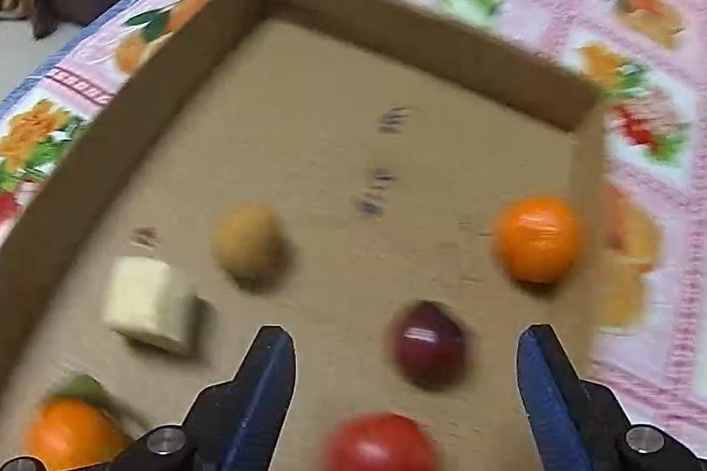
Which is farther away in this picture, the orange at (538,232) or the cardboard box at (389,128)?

The cardboard box.

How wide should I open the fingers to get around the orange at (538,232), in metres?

0.035 metres, roughly.

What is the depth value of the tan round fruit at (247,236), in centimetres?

The camera is 18.7 centimetres from the tan round fruit at (247,236).

